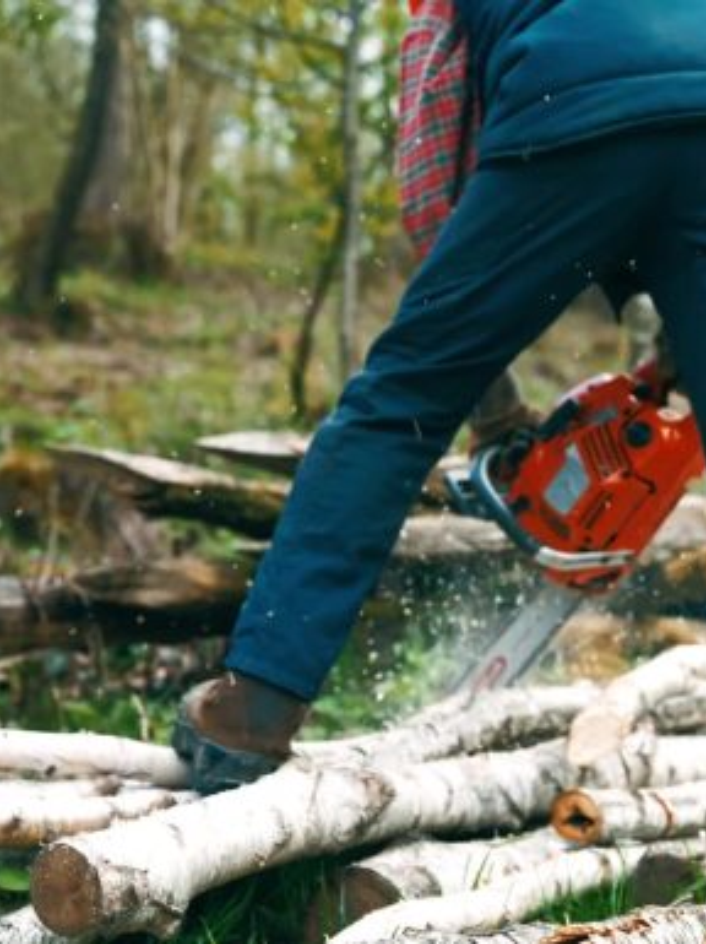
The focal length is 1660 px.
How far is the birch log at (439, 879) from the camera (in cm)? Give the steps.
Endpoints: (338, 899), (565, 841)
Physical span ≈ 37.9 cm
Apparent span = √((565 − 338)² + (899 − 841)²) = 234 px
Distance = focal length × physical span ÷ apparent span = 1660 × 37.9 ÷ 234 = 268.9 cm
